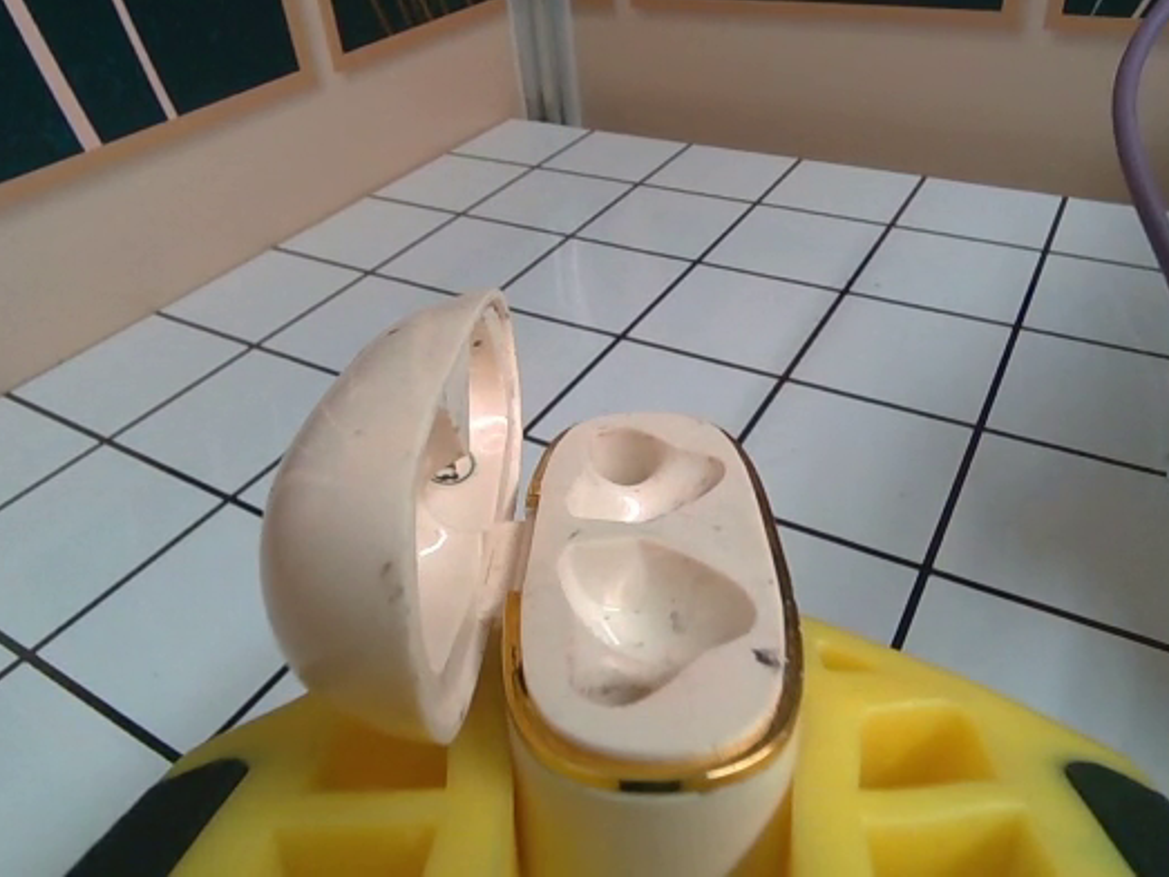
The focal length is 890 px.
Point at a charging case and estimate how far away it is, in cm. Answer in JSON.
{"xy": [638, 598], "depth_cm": 7.3}
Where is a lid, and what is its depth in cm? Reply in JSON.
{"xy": [390, 531], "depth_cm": 6.0}
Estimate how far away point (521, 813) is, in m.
0.063
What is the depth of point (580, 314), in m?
0.539
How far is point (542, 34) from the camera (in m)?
0.841
